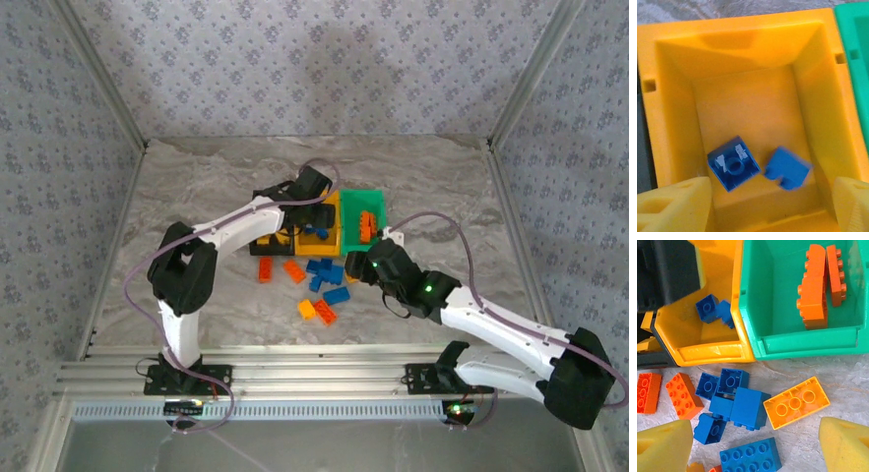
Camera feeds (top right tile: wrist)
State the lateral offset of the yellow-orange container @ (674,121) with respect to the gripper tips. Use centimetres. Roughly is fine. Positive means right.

-6

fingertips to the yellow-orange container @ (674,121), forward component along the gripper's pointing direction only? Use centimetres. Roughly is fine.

3

